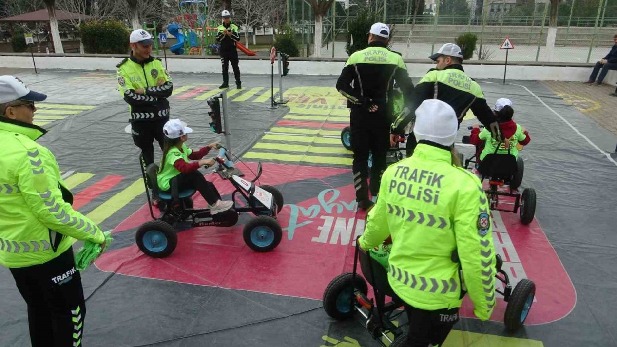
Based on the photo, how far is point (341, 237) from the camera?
4.46 metres

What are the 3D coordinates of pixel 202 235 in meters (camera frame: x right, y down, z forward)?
(-1.09, 0.64, 4.49)

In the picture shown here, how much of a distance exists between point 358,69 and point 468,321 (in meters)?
2.70

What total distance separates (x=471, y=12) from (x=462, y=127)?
9.54m

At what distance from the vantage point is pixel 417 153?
213 cm

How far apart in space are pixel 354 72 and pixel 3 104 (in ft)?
10.9

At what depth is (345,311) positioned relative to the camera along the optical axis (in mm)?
3182

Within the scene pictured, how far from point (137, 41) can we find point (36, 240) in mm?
3044

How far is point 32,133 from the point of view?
227cm

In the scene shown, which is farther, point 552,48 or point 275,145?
point 552,48

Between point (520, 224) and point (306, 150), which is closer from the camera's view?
point (520, 224)

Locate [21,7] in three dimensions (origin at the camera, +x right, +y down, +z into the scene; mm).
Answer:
(-17636, -10188, 26661)

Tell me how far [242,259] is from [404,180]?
2356 millimetres

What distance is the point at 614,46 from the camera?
39.4 feet

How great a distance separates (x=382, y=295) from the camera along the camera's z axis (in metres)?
2.66

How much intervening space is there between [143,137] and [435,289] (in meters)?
4.06

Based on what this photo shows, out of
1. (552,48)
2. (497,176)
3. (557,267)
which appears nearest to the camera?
(557,267)

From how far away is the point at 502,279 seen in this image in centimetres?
332

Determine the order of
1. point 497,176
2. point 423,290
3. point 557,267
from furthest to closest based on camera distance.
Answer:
1. point 497,176
2. point 557,267
3. point 423,290

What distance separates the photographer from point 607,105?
10017 millimetres

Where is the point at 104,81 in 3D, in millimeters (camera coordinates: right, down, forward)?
(-6072, -2736, 12923)

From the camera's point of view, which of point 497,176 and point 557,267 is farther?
point 497,176

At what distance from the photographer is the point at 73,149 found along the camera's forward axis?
281 inches
